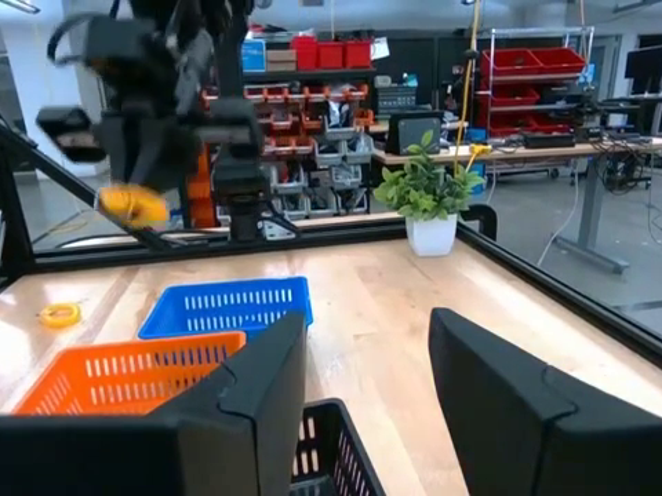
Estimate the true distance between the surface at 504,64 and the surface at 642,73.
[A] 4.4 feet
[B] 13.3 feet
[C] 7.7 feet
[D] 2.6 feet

A

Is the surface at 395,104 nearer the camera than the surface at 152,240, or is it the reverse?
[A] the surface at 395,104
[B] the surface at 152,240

B

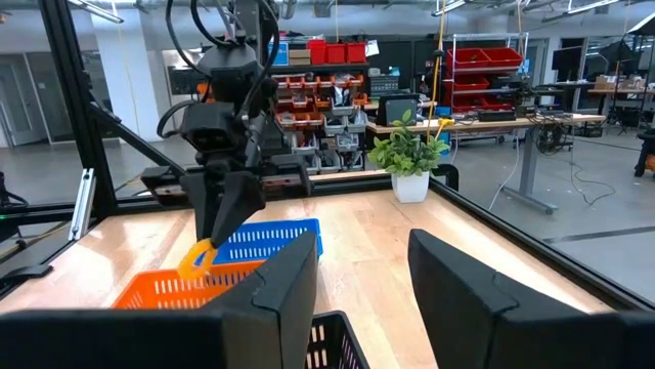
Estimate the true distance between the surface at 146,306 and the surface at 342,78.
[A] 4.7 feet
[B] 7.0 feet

B

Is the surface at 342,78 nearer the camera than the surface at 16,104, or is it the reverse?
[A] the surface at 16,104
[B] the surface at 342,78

B

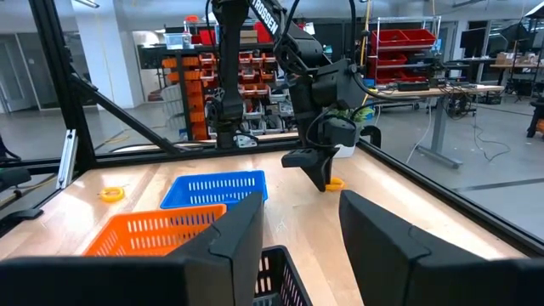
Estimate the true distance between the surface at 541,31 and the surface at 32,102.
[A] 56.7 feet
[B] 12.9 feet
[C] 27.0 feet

C

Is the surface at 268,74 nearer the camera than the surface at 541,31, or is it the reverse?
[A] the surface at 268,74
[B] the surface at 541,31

A

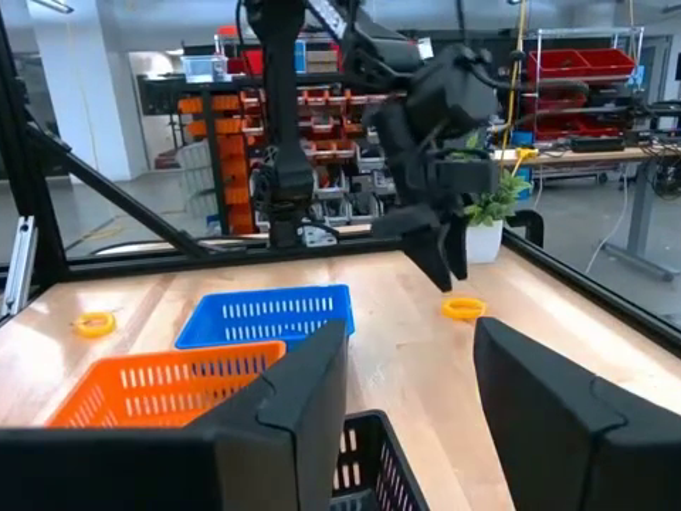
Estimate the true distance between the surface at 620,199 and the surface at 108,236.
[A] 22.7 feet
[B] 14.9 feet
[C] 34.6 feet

B

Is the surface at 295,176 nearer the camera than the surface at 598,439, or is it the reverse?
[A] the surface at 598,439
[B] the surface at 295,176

A

